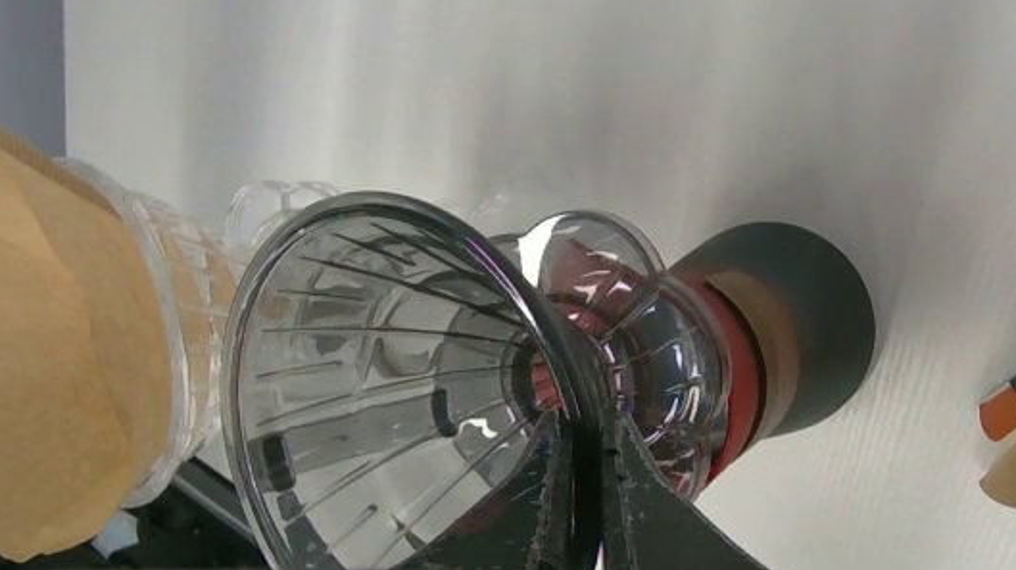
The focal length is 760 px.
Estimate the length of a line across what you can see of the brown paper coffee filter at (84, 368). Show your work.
Real size ~ 9.2 cm
Edge pixels: (84, 183), (84, 540)
Size in pixels = 540 - 183 = 357 px
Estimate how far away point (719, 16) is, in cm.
31.9
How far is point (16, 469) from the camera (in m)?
0.19
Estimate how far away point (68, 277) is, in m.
0.17
